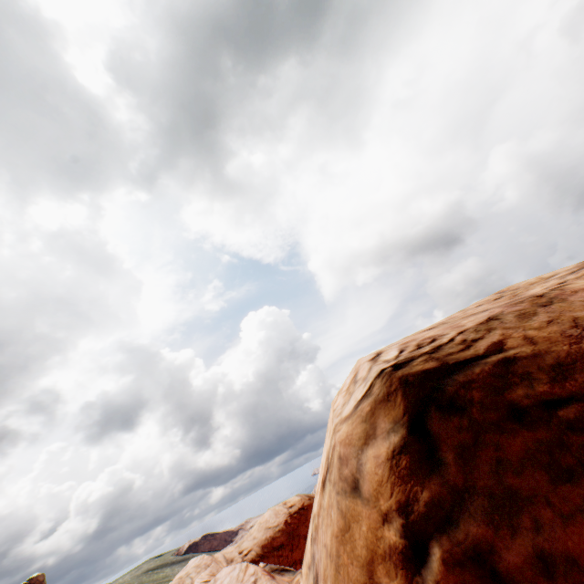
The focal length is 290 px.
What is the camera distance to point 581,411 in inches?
81.0

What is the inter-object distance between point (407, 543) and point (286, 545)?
29047 millimetres

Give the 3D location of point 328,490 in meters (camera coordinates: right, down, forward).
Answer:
(0.39, 2.17, 3.19)

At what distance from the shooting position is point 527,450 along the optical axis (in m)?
2.04

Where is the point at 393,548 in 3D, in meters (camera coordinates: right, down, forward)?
(0.77, 1.95, 2.22)

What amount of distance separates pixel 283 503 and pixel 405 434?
104ft

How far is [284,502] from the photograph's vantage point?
27.9m

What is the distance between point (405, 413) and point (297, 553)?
96.2 ft

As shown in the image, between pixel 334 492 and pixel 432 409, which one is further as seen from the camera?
pixel 334 492

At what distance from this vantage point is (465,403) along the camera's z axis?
239cm

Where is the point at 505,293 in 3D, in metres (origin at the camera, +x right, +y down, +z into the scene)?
(6.00, 0.04, 8.22)

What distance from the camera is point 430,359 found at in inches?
118

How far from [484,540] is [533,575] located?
0.25 meters

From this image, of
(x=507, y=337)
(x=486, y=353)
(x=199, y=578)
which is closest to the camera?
(x=486, y=353)

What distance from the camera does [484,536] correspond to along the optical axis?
1.88 meters

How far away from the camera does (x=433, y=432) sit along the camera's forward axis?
2.37 meters

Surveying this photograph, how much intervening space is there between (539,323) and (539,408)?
1.57 meters

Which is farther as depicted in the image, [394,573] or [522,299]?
[522,299]

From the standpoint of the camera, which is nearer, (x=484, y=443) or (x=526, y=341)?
(x=484, y=443)

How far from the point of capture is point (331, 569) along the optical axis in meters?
2.76

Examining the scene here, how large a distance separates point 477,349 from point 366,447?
1486mm

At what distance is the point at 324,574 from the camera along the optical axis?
118 inches

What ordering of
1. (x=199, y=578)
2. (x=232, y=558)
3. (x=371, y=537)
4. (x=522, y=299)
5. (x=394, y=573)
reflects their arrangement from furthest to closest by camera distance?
1. (x=232, y=558)
2. (x=199, y=578)
3. (x=522, y=299)
4. (x=371, y=537)
5. (x=394, y=573)
